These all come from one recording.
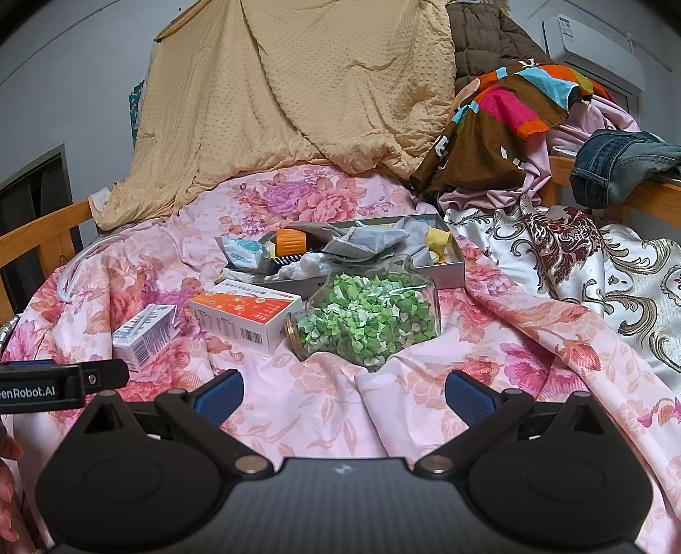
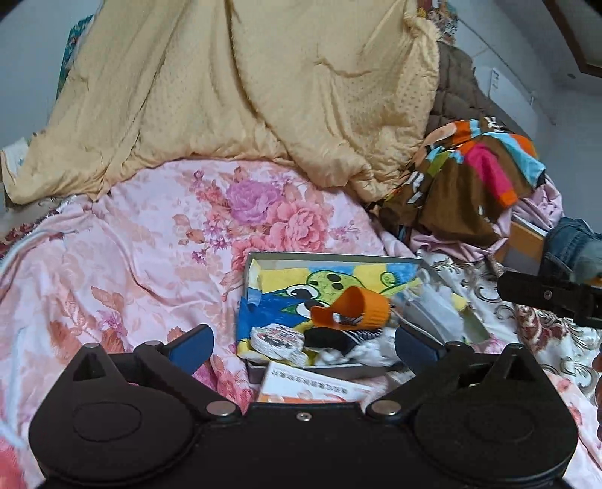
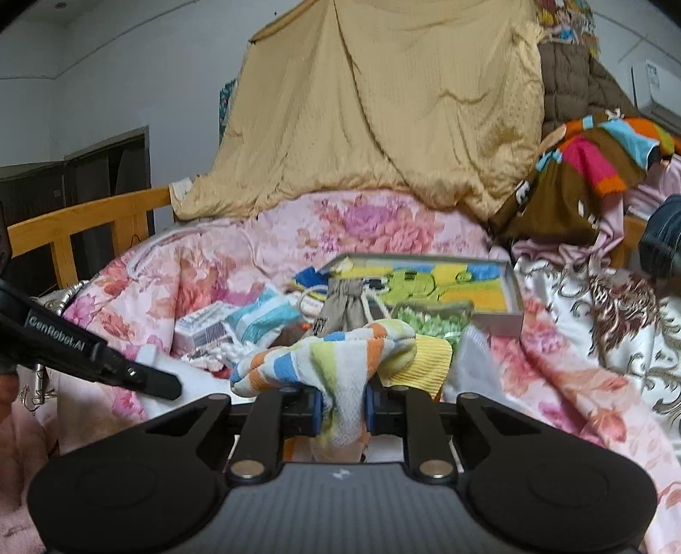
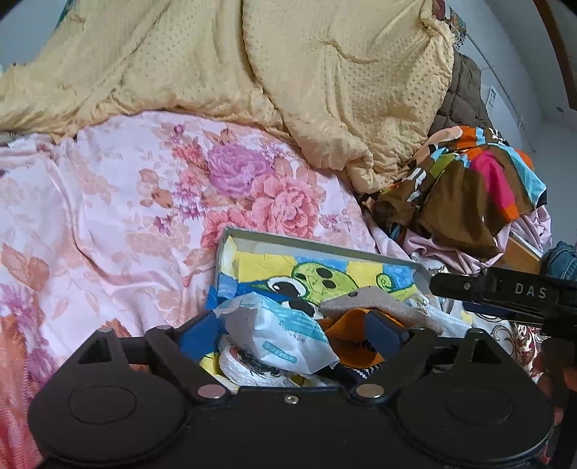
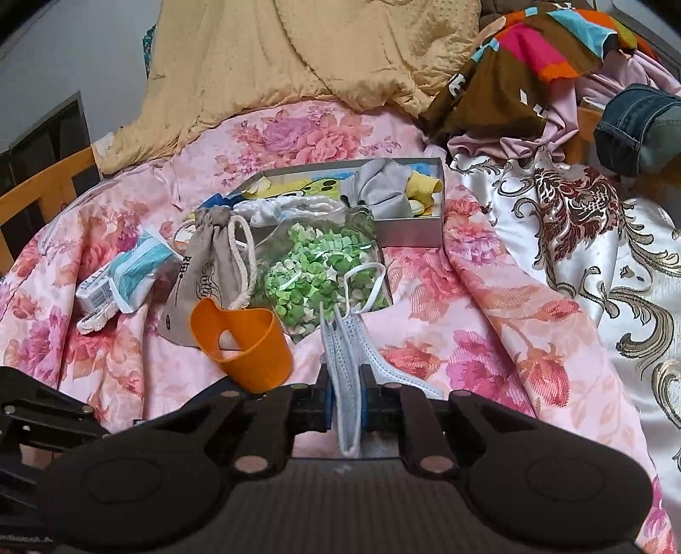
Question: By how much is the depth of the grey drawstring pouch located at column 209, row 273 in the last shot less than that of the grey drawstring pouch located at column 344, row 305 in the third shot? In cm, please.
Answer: 6.5cm.

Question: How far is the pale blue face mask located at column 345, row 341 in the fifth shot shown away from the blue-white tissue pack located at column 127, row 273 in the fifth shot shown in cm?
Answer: Approx. 24.6cm.

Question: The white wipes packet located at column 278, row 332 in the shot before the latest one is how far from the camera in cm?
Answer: Approx. 17.0cm.

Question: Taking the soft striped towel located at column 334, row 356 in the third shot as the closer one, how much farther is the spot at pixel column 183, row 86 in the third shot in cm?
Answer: Approx. 118.6cm.

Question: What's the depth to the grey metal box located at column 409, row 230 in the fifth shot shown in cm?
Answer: Approx. 32.4cm.

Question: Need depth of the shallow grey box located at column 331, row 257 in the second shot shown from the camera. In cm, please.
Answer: Approx. 51.7cm.

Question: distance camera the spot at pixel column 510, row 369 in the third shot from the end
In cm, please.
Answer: Approx. 32.4cm.

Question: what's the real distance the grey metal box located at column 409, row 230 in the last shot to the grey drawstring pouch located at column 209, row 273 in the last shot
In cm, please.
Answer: Approx. 20.7cm.

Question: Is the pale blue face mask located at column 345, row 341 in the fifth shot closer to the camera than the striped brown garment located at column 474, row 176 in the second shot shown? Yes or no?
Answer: Yes.

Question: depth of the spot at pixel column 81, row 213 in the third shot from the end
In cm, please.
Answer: Approx. 50.5cm.

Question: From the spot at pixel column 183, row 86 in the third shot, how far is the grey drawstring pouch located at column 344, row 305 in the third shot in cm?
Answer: Approx. 160.2cm.

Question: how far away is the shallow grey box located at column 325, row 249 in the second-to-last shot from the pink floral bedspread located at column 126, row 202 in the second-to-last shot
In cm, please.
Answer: Approx. 29.7cm.

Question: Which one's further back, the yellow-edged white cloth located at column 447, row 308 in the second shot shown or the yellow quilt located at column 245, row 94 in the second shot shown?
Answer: The yellow quilt.

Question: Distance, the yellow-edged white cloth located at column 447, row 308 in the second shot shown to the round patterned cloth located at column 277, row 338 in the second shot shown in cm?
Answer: Approx. 22.6cm.

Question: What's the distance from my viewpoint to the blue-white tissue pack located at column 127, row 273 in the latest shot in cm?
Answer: Approx. 26.1cm.

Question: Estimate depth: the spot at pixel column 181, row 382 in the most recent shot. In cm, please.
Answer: Approx. 24.4cm.

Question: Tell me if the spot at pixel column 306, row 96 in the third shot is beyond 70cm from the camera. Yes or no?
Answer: Yes.

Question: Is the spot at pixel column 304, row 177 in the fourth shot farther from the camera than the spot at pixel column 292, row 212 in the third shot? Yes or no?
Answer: No.

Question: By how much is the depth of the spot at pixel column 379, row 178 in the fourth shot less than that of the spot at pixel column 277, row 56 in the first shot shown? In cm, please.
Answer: 26.4cm.

